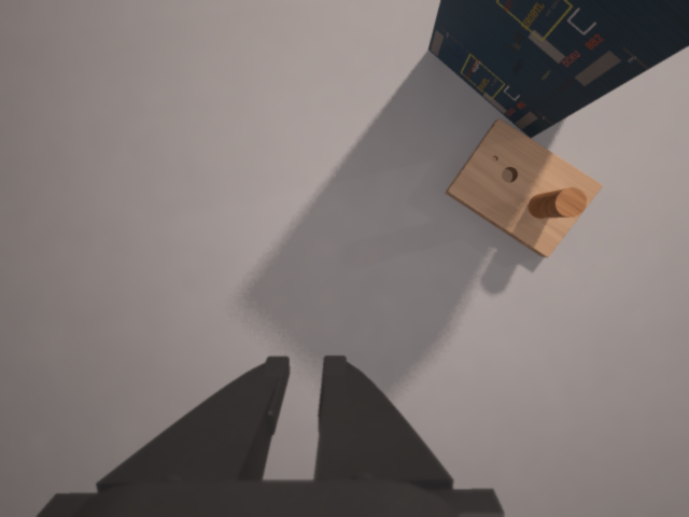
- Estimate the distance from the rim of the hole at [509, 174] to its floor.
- 11 millimetres.
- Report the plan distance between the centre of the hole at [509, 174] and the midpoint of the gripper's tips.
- 149 millimetres.
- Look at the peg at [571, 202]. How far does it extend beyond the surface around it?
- 43 millimetres.
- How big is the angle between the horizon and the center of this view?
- 82°.
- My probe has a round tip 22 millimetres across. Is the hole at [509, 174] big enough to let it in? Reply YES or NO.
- NO.
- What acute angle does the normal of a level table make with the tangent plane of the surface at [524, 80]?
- 0°.
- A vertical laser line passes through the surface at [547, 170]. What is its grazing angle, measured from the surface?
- 90°.
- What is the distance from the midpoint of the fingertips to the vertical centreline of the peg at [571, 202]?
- 157 millimetres.
